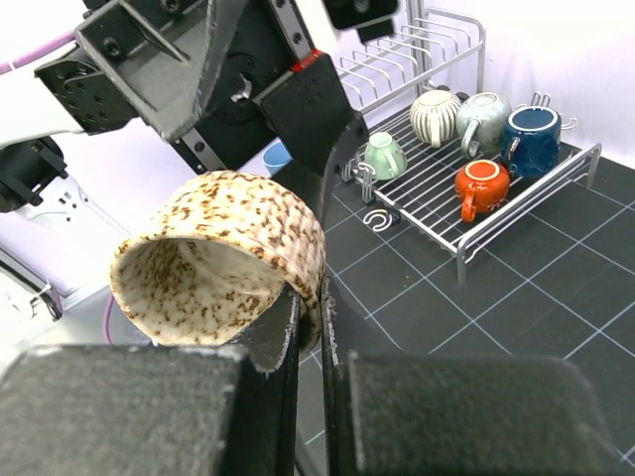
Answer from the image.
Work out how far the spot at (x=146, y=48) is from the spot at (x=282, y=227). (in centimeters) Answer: 10.2 centimeters.
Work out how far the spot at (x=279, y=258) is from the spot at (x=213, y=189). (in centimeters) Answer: 3.3 centimeters.
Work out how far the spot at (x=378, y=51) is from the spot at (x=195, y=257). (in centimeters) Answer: 89.8 centimeters.
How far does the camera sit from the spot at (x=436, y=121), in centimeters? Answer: 72.6 centimeters.
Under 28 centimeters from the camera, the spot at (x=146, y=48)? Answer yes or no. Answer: Yes.
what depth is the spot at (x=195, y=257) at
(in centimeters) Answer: 15.7 centimeters.
